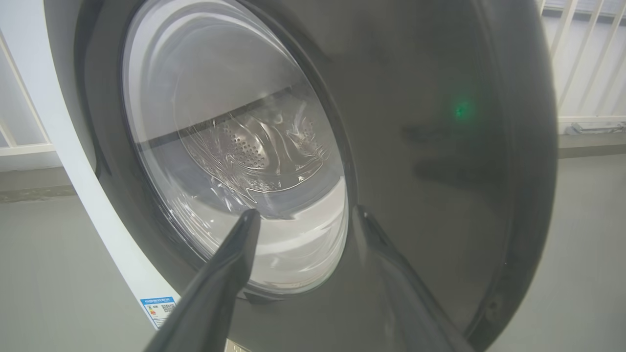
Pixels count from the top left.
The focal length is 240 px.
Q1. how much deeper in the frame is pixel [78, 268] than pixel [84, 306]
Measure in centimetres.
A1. 11.3 cm.

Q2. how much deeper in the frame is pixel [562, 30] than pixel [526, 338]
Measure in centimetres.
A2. 64.3 cm.

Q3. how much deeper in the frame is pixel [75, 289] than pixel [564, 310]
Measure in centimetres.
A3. 8.6 cm.

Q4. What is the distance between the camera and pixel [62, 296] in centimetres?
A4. 60.2 cm.

